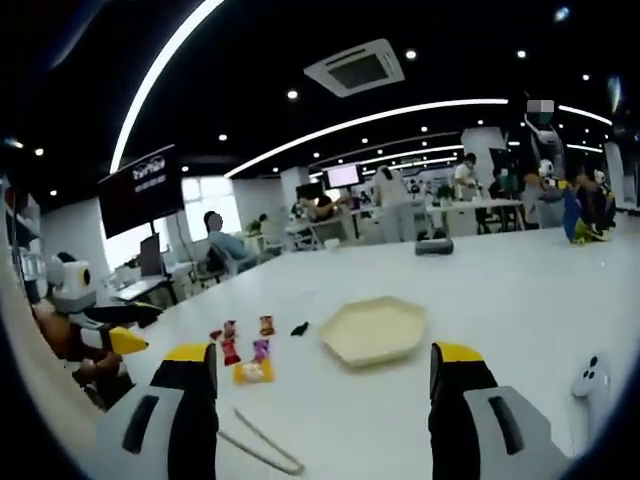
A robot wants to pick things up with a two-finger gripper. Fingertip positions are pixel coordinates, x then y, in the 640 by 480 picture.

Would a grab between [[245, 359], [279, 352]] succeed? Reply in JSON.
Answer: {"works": true}

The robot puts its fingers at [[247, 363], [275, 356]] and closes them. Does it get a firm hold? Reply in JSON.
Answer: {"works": true}

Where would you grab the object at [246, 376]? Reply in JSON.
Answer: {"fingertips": [[232, 376], [274, 361]]}

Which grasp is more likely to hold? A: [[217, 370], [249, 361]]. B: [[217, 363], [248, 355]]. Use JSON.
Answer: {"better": "B", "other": "misses"}

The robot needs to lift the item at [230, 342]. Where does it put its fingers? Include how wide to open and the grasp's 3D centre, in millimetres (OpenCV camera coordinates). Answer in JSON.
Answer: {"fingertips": [[220, 354], [239, 347]], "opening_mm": 49, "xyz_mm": [-208, 230, 398]}

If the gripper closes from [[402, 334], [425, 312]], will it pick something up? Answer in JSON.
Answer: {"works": false, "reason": "slips"}

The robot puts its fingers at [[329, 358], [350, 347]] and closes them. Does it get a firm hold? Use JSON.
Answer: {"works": true}

